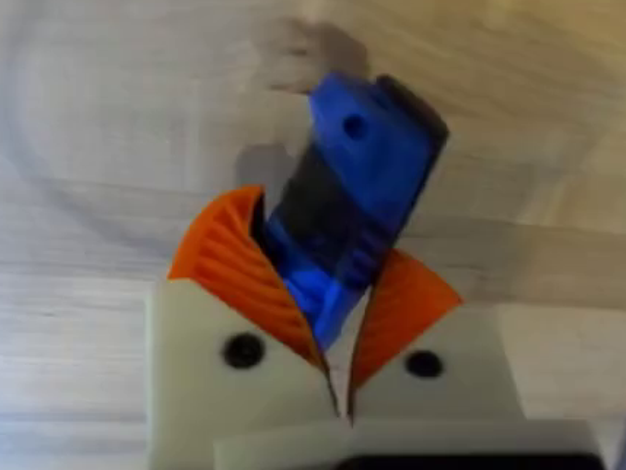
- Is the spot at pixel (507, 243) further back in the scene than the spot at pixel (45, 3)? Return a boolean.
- True
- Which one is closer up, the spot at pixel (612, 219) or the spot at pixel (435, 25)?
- The spot at pixel (435, 25)
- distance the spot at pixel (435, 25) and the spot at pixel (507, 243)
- 10.9 centimetres
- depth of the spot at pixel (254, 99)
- 20.5 centimetres
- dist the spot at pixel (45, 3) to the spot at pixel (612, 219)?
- 25.3 centimetres
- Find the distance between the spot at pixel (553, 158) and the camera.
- 23.0 centimetres
